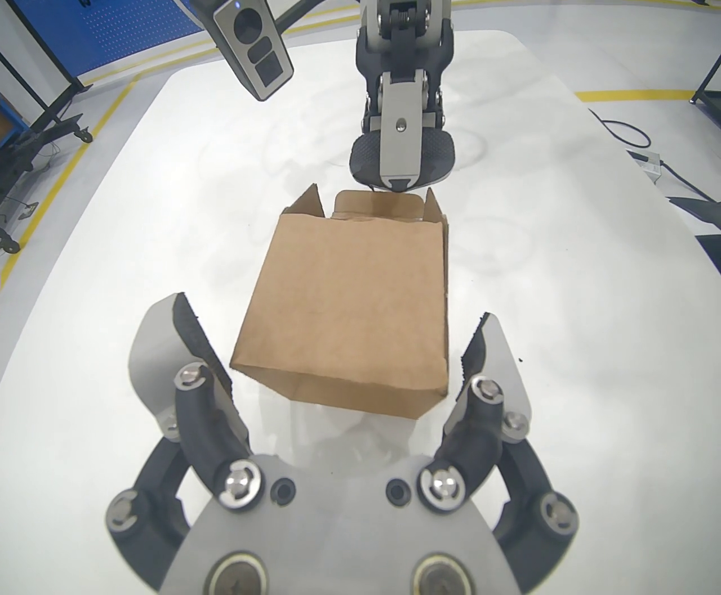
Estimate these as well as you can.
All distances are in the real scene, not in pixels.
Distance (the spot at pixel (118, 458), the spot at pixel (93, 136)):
2675 millimetres
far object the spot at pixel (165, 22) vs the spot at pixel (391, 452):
the spot at pixel (165, 22)
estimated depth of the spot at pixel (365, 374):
92 millimetres
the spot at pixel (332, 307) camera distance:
108 millimetres
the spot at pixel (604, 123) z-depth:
1126 millimetres
